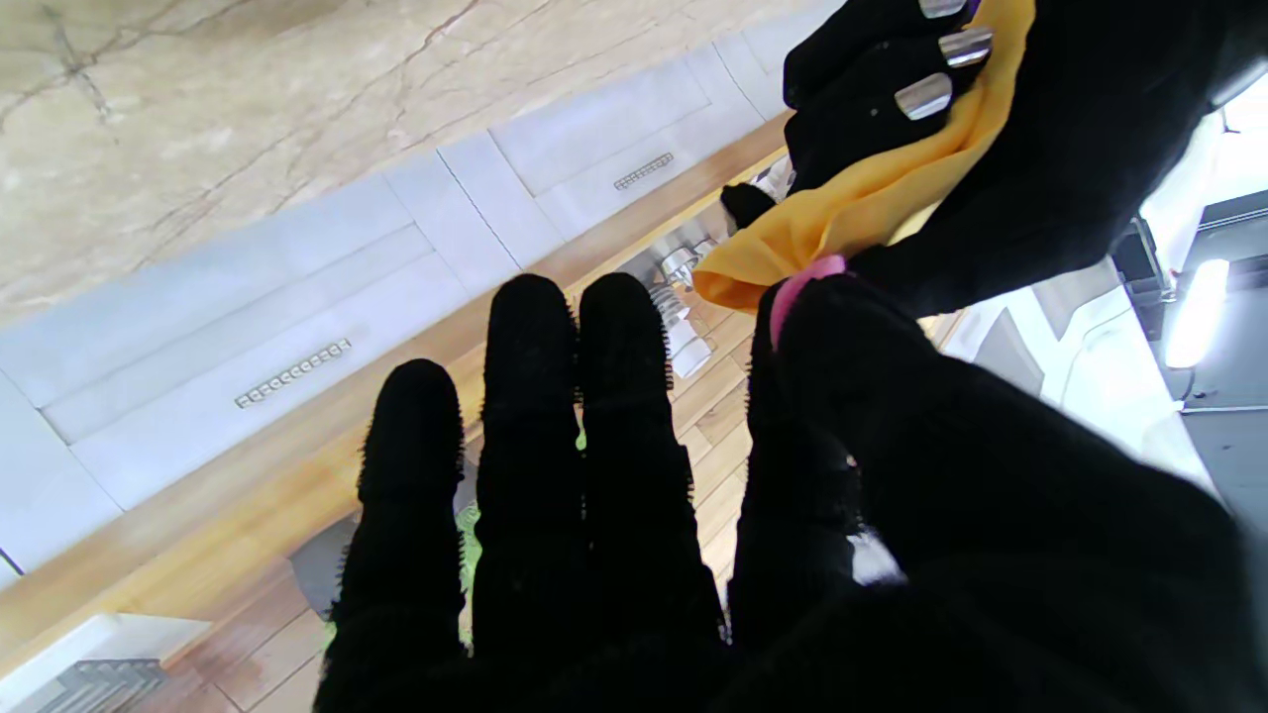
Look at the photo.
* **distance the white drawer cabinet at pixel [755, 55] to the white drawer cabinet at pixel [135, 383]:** 65.8 cm.
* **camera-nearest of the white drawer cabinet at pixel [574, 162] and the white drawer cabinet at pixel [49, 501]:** The white drawer cabinet at pixel [49, 501].
